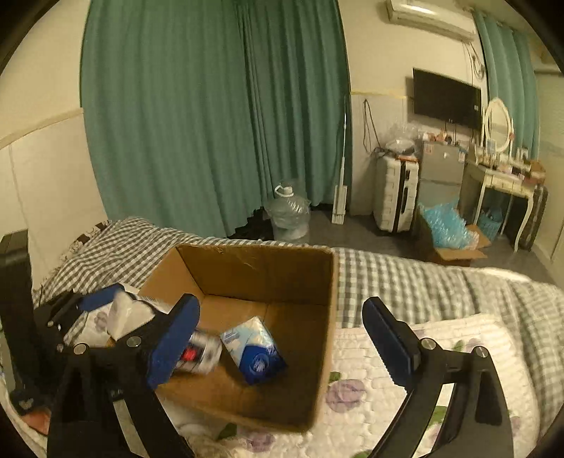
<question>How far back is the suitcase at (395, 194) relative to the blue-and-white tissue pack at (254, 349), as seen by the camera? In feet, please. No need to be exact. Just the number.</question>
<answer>4</answer>
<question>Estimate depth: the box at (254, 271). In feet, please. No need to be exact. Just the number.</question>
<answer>1</answer>
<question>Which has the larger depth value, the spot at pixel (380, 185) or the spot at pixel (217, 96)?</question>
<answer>spot at pixel (380, 185)</answer>
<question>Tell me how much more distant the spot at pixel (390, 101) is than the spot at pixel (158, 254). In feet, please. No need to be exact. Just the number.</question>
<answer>3</answer>
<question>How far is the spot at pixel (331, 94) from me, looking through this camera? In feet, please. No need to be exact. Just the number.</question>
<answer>5</answer>
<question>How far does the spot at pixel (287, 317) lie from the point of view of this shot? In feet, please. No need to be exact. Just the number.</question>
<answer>1</answer>
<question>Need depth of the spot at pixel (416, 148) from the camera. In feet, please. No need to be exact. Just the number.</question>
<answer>4</answer>
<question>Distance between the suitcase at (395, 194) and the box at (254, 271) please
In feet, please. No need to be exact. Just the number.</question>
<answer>5</answer>
